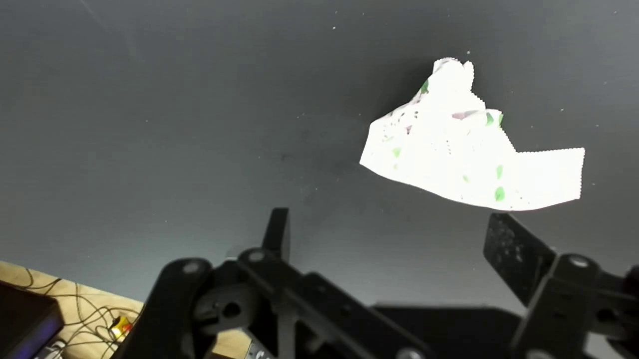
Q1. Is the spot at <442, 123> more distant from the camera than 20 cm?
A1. Yes.

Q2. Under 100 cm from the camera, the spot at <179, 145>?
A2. Yes.

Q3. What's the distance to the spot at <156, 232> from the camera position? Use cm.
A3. 51.7 cm.

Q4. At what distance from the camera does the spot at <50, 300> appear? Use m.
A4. 2.100 m.

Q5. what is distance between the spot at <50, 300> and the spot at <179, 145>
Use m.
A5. 2.283 m.

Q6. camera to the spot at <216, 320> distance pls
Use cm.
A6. 11.3 cm.

